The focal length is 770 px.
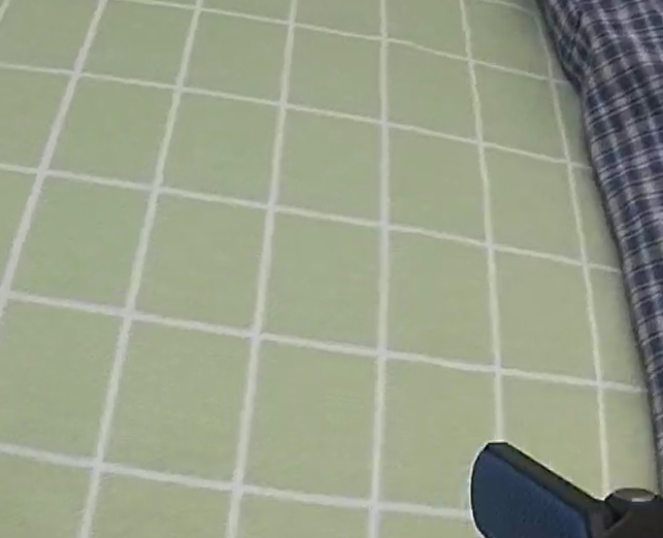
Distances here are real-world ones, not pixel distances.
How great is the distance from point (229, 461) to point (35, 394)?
0.06 m

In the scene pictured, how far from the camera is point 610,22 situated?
1.020ft

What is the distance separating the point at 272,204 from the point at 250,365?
0.06 m

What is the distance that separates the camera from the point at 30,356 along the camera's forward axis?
0.21m

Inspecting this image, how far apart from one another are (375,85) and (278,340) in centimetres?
11.8

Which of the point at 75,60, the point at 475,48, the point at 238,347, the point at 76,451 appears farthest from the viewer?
the point at 475,48

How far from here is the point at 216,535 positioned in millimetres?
196

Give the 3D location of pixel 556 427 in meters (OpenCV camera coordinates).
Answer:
(0.072, 0.050, 0.236)

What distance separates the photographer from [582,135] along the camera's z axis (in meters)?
0.31

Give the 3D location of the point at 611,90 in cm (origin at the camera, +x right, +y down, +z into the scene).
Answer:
(11.5, -7.2, 29.3)

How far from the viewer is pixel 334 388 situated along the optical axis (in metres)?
0.23

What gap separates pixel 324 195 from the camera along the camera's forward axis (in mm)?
262

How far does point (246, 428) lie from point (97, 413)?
0.139 ft

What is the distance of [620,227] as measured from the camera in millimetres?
274

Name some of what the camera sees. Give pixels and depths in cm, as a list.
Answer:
- bare mat [126,139]: 25.6 cm

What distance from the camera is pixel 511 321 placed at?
25.3cm

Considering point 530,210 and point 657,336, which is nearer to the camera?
point 657,336
